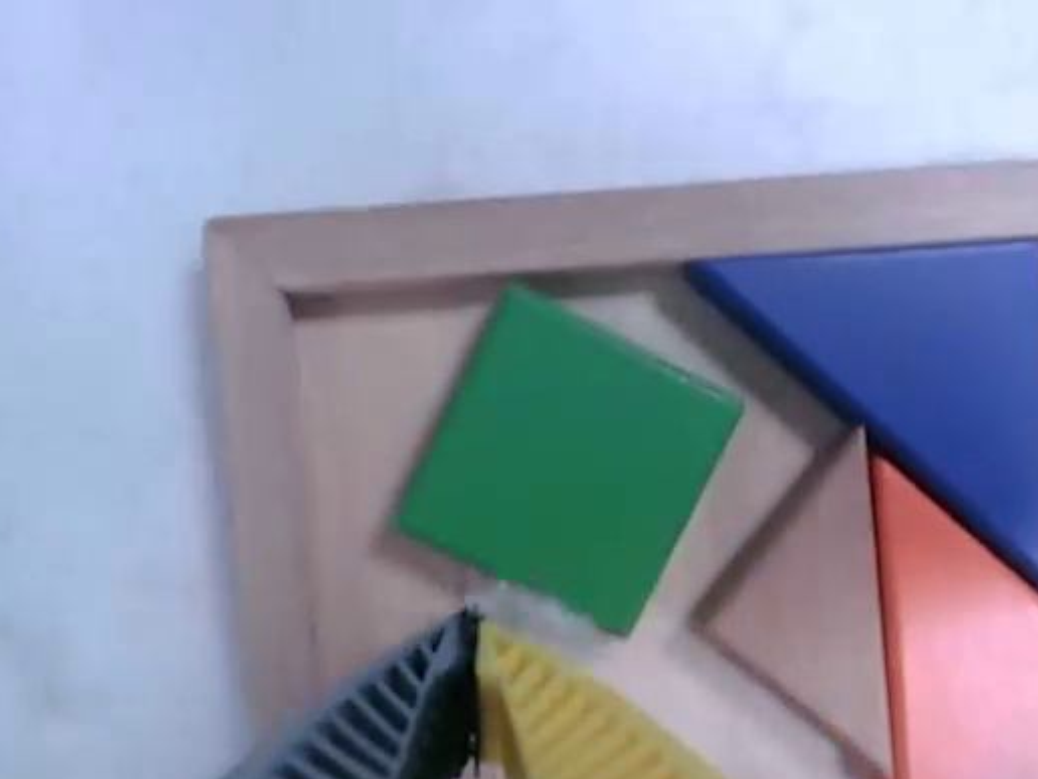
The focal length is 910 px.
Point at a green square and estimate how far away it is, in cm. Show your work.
Position in the image: (570, 474)
Edge pixels: (445, 400), (687, 524)
Span in pixels = √((687 − 445)² + (524 − 400)²) = 272 px
Actual span ≈ 3.7 cm
Distance from the camera = focal length × actual span ÷ span in pixels = 910 × 3.7 ÷ 272 = 12.4 cm
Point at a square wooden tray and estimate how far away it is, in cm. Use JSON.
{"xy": [250, 445], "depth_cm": 12.4}
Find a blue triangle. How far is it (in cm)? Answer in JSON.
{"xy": [922, 371], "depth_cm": 12.2}
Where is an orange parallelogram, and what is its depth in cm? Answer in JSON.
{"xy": [972, 705], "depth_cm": 12.5}
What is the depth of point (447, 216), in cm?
12.1
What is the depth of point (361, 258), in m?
0.121
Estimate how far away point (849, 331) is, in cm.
12.1
